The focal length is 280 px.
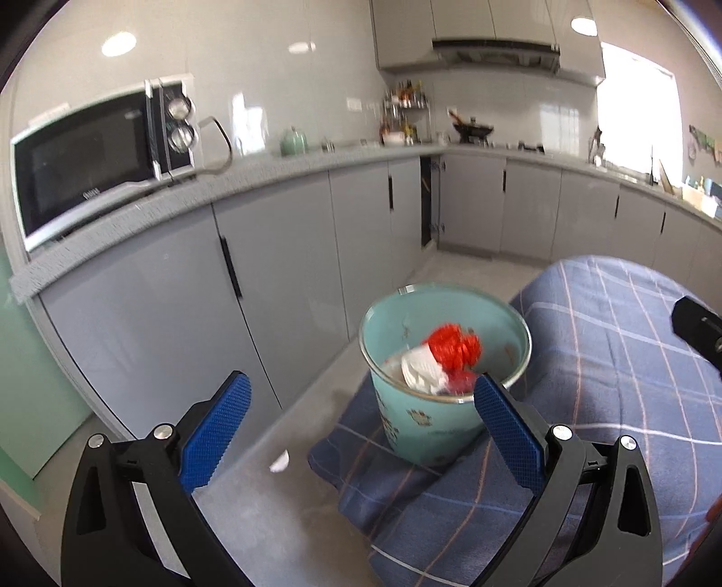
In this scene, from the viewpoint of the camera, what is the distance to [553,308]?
0.317 m

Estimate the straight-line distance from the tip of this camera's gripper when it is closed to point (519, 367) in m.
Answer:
0.216

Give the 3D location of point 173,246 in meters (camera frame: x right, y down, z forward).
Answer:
(-0.353, -0.096, 0.429)

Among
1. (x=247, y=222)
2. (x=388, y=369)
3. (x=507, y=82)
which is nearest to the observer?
(x=388, y=369)

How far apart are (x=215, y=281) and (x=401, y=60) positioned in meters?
2.159

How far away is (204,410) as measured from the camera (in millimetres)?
76

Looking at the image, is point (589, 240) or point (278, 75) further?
point (589, 240)

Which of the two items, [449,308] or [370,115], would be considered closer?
[449,308]

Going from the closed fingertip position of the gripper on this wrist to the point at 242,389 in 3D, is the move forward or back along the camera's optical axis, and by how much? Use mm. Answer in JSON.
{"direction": "back", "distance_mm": 30}

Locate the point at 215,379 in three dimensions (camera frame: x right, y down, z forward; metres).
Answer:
(-0.348, 0.195, 0.582)

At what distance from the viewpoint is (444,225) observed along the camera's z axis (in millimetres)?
1900

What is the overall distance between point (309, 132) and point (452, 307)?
1.396 m

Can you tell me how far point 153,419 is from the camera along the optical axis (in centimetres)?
43.3

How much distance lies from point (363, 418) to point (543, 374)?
0.329m

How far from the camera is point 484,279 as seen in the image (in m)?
1.632

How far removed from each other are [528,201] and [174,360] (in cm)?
193.7

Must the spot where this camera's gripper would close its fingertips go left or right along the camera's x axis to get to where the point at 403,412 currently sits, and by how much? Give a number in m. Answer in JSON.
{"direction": "right", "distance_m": 0.048}

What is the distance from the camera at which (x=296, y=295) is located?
777 millimetres

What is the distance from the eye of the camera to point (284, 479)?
66.7cm

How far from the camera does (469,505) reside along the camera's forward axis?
217 mm

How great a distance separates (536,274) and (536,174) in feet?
2.227

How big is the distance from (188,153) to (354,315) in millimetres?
826

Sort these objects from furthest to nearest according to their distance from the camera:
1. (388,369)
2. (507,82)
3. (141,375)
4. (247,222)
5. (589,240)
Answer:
(507,82) > (589,240) > (247,222) > (141,375) > (388,369)

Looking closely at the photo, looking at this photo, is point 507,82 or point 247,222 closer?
point 247,222

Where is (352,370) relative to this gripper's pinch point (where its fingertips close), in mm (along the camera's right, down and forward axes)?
(-36, 245, 910)

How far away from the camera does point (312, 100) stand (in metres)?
1.287

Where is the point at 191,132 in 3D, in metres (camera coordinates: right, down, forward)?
(-0.392, -0.379, 0.471)
